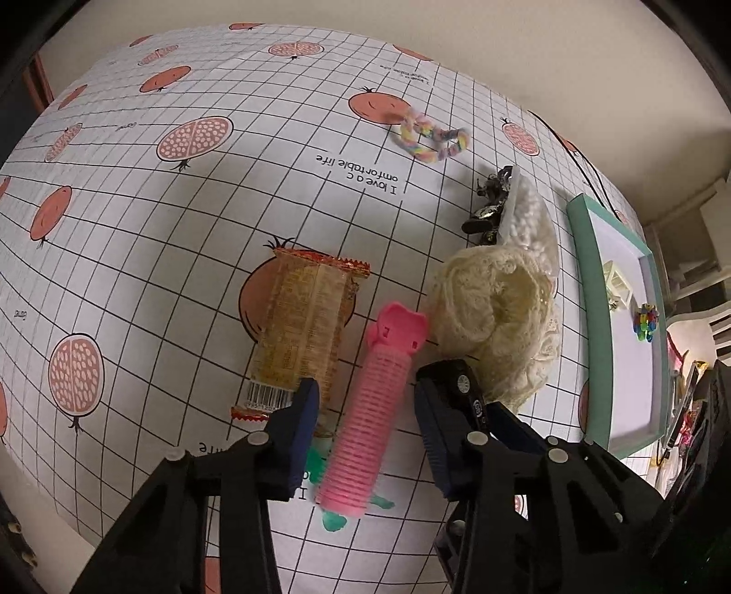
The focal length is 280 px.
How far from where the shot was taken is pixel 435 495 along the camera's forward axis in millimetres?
150

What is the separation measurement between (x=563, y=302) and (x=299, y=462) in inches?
10.04

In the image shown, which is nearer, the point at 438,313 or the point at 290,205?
the point at 438,313

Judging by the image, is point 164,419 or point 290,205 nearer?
point 164,419

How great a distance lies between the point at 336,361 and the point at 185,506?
4.09 inches

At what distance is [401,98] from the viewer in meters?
0.238

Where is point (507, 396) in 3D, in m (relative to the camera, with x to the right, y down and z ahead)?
(0.095, 0.055, 0.162)

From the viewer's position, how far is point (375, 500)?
0.143m

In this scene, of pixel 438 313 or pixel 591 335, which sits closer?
pixel 438 313

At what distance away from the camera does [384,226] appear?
7.40 inches

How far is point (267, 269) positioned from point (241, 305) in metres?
0.028

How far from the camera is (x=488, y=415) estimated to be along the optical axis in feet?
0.476

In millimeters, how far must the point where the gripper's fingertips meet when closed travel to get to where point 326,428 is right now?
41

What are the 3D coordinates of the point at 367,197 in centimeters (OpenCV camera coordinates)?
(0.2, -8.4, 19.2)

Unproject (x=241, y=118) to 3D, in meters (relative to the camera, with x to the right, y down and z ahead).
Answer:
(-0.111, -0.175, 0.189)

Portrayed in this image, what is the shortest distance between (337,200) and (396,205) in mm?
44

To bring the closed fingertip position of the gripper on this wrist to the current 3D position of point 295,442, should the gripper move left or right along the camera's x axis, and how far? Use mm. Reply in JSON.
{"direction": "left", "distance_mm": 21}

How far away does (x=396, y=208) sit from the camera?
195 millimetres

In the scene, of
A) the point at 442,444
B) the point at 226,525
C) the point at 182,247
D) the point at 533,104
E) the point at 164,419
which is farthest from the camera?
the point at 533,104

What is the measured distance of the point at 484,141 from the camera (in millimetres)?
248

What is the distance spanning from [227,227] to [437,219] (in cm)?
15.2

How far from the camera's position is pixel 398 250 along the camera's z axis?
0.186 metres

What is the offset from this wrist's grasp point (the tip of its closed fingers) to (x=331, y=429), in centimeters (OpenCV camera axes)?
(-1.9, 3.1, 1.8)

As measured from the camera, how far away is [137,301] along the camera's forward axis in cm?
13.8

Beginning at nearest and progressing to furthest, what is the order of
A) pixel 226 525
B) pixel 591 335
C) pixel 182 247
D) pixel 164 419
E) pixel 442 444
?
1. pixel 226 525
2. pixel 442 444
3. pixel 164 419
4. pixel 182 247
5. pixel 591 335

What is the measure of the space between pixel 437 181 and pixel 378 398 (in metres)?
0.184

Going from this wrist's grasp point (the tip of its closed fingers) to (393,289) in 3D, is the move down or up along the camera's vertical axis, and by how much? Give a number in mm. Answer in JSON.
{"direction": "up", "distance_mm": 51}
